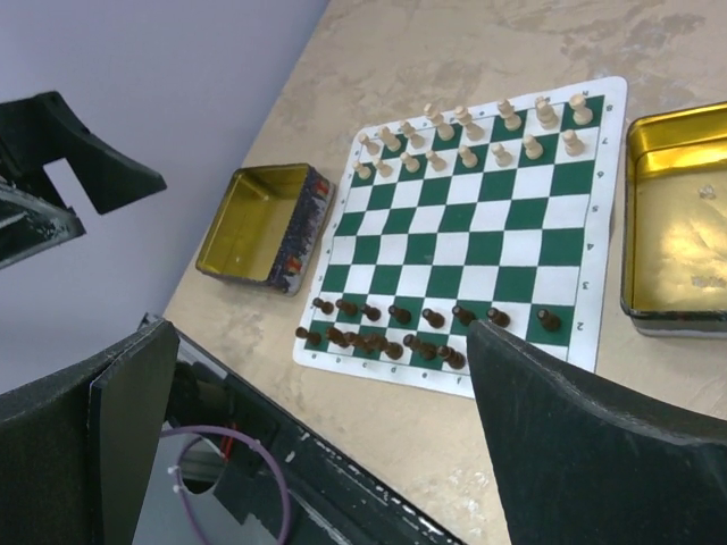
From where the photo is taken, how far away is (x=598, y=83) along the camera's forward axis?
51.5cm

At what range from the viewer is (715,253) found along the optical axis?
0.396 meters

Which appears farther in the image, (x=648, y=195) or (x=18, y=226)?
(x=648, y=195)

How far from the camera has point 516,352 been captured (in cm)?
11.6

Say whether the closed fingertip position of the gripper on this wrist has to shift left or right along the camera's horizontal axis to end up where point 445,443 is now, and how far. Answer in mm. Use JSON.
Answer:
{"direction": "right", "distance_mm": 88}

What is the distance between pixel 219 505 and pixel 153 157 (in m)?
0.532

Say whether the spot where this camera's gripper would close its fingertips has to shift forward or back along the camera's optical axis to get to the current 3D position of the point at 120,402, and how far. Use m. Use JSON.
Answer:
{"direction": "back", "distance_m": 0.045}

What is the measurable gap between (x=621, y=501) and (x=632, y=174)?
16.14 inches

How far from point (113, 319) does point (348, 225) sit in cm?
44.5

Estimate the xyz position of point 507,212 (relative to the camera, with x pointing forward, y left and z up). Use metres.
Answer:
(0.514, -0.144, 0.060)

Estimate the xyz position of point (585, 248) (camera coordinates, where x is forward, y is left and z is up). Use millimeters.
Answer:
(456, -197, 22)

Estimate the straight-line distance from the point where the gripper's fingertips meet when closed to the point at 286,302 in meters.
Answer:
0.508

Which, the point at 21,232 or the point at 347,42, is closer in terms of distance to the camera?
the point at 21,232

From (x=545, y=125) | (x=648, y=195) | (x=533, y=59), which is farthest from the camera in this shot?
(x=533, y=59)

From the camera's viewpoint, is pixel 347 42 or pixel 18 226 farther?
pixel 347 42

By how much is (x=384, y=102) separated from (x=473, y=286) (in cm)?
32.5

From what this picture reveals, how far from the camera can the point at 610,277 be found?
1.428 feet

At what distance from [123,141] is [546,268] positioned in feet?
2.059

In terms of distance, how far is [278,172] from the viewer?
689 millimetres

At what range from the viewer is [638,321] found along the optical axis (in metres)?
0.377

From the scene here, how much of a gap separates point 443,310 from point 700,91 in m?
0.298

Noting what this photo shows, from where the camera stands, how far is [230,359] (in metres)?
0.670

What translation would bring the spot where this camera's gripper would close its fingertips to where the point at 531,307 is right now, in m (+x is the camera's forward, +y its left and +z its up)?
(0.315, -0.165, -0.014)

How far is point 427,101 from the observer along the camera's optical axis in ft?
2.116

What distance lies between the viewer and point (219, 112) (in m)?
0.830

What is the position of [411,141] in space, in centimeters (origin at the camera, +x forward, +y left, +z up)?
(62.0, -5.8, 16.2)

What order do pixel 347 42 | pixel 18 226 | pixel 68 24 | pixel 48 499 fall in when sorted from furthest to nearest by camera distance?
pixel 347 42 > pixel 68 24 > pixel 18 226 > pixel 48 499
